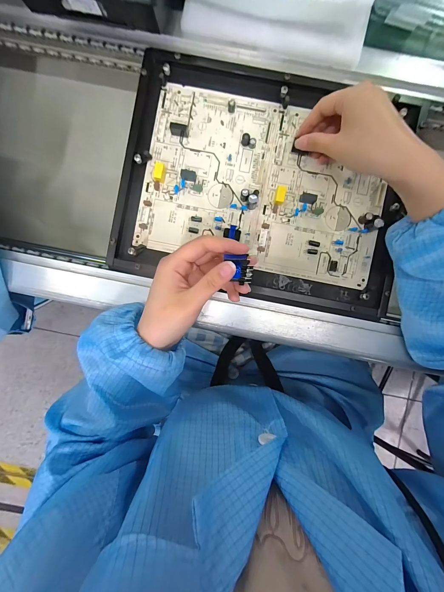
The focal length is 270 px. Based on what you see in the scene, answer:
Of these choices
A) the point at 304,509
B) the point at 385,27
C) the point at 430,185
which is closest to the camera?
the point at 304,509

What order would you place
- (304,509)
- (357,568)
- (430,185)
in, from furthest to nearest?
(430,185) → (304,509) → (357,568)

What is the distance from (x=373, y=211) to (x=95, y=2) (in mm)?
364

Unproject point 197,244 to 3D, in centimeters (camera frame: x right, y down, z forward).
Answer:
(-2.2, -4.7, 24.1)

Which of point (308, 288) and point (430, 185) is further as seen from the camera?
point (308, 288)

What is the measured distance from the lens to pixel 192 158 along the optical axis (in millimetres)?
326

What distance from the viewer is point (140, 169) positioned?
12.77 inches

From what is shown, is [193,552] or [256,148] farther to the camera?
[256,148]

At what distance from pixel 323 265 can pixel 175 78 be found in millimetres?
288

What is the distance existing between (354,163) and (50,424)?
1.495ft

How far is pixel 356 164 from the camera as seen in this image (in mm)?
265

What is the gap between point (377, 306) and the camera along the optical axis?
31.8 cm

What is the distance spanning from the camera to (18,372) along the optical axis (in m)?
1.06

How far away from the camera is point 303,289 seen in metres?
0.33

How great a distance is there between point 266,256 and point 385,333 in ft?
0.55

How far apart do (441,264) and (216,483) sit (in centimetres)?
26.2

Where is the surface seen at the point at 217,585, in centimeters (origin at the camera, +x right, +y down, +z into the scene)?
(-0.2, 15.8, 14.6)

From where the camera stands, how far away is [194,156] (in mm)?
326

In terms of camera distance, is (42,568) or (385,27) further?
(385,27)

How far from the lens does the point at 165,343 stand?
0.814 feet

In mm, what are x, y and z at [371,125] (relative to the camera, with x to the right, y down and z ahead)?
(136, -155, 243)

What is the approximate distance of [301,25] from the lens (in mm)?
293

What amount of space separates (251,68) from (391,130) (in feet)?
0.63
